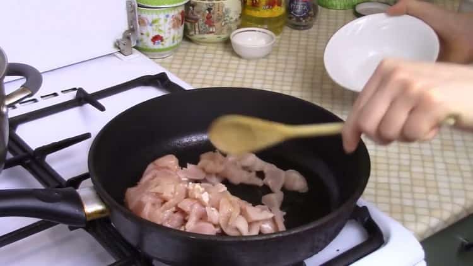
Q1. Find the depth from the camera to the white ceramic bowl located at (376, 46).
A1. approx. 109.3 centimetres

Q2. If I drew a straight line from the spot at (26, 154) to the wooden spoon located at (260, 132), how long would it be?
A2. approx. 24.8 centimetres

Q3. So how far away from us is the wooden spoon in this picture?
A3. approx. 72.6 centimetres

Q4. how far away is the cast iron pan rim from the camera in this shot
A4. approx. 65.6 centimetres

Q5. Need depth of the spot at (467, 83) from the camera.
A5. approx. 65.8 centimetres

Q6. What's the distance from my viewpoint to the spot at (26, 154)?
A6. approx. 82.3 centimetres

